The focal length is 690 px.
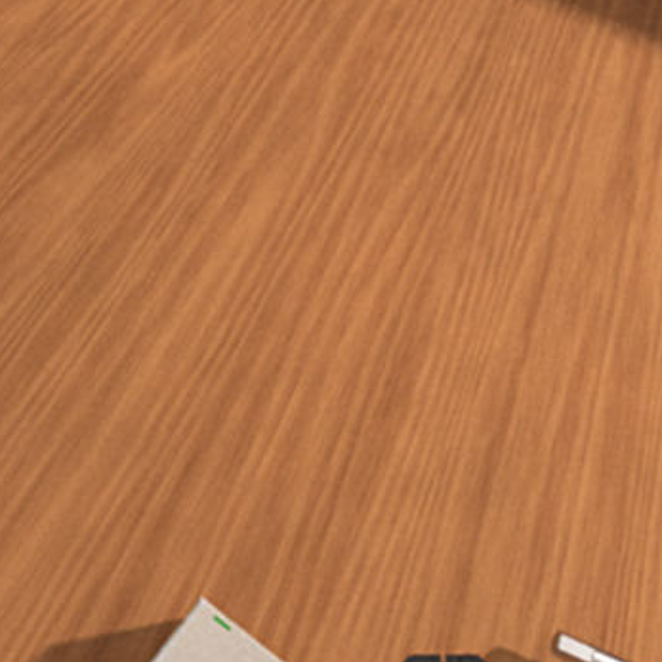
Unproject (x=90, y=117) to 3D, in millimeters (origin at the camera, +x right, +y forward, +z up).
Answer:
(-93, 276, 83)

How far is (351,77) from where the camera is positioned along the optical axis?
305 mm

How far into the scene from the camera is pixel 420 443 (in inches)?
8.94

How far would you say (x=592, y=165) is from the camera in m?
0.30

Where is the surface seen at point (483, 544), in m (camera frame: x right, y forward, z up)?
(0.048, 0.213, -0.066)

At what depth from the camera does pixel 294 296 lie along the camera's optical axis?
9.76 inches

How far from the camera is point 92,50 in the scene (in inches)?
11.53

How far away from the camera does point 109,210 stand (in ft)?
0.84

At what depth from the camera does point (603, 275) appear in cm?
27.0

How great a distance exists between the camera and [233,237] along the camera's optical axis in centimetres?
25.7

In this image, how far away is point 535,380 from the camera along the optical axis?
0.24m
